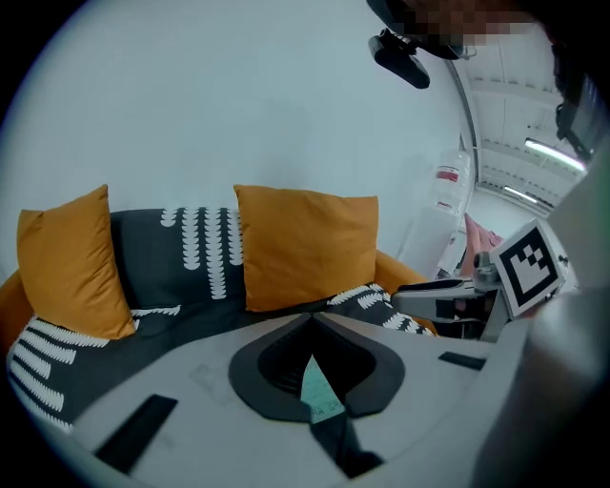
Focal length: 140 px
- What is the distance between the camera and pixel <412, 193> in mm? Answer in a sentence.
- Pixel <412, 193> sits 868mm from the camera.
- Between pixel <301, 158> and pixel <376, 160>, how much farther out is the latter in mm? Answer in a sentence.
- Pixel <376, 160> is more remote from the camera than pixel <301, 158> by 158mm.
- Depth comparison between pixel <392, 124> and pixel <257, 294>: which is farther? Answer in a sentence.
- Of the pair pixel <392, 124> and pixel <257, 294>, the one farther out is pixel <392, 124>.
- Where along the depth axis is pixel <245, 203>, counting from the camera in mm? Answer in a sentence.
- From the look of it, pixel <245, 203> is 323mm from the camera.
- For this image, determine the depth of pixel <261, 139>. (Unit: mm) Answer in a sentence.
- From the viewpoint of this photo, pixel <261, 139> is 371mm away.
